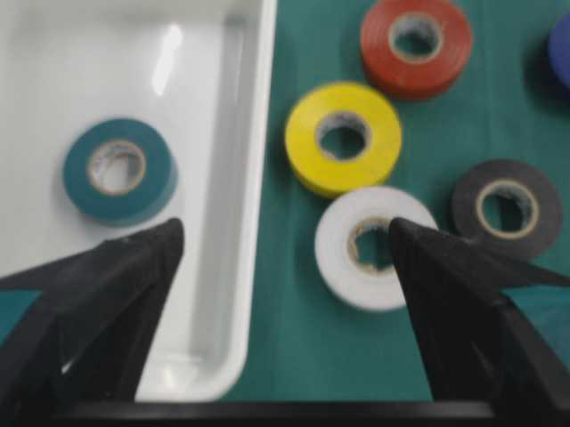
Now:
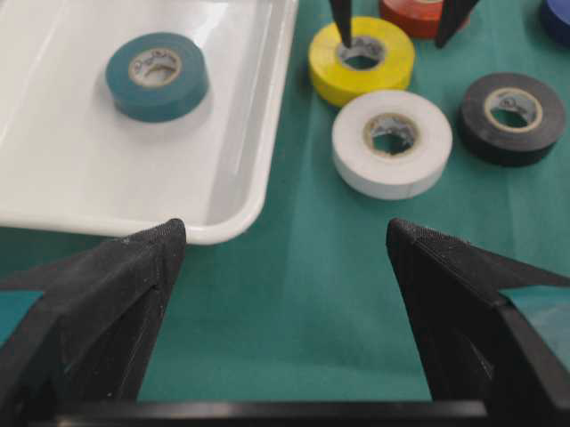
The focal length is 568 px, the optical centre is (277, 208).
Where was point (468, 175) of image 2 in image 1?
hidden
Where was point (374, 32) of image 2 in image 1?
[357, 107]
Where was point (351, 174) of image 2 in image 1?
[336, 294]
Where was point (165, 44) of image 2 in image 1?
[126, 135]
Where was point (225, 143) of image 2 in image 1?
[202, 247]
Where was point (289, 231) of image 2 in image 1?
[275, 354]
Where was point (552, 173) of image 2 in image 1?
hidden
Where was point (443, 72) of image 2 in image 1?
[433, 147]
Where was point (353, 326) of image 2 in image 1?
out of view
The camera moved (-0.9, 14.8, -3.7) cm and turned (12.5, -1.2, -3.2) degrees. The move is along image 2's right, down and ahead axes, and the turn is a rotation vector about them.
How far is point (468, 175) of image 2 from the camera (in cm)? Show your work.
In image 1: hidden, so can't triangulate
Estimated depth ≈ 37.0 cm
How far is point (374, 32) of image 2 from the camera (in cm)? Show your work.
In image 1: (357, 107)
Lens distortion: small
With the camera's turn undone = (357, 107) rotated by (-12.5, 1.2, 3.2) degrees = (370, 237)
Disparity in y = 237 - 32 = 205 px
Pixels from centre = 237 - 208 = 29 px
Depth = (focal length * move down - pixels from centre * move ahead) / disparity = (568 * 14.8 - 29 * (-3.7)) / 205 = (8406.4 - (-107.3)) / 205 = 8513.7 / 205 = 41.5 cm
